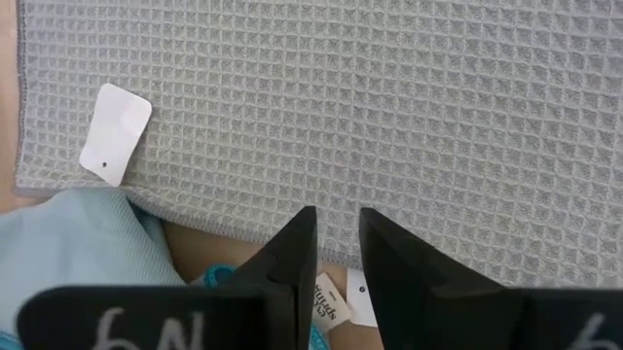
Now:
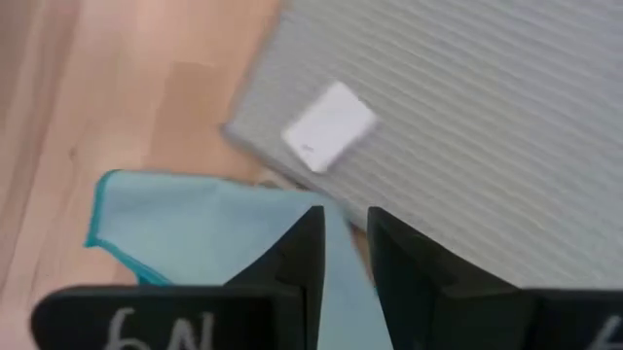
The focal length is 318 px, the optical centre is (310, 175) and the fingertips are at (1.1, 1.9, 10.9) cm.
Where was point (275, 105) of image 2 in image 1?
[59, 141]
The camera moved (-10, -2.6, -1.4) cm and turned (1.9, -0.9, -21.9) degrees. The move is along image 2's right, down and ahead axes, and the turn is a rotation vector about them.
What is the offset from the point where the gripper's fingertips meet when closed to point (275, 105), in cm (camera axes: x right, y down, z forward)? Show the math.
Match in image 1: (59, 141)
Lens distortion: small
Corrected for the turn = (59, 141) rotated by (-1.9, 0.9, 21.9) degrees = (97, 63)
Shift in x = 97 − 275 = -178 px
Pixels from centre = 97 − 310 = -213 px
Depth = (focal length × move right − pixels from centre × move ahead) / shift = (318 × (-10) − (-213) × (-1.4)) / (-178) = (-3180 − 298.2) / (-178) = -3478.2 / (-178) = 19.5 cm
Right of the camera = (x − centre x) × depth / focal length = (275 − 310) × 19.5 / 318 = -2.1 cm
Down from the camera = (y − centre y) × depth / focal length = (105 − 175) × 19.5 / 318 = -4.3 cm
Offset = (right, down, depth) − fingertips = (-2.1, -4.3, 19.5) − (1.1, 1.9, 10.9) = (-3.2, -6.2, 8.6) cm
Would the fingertips close on that exact spot? no
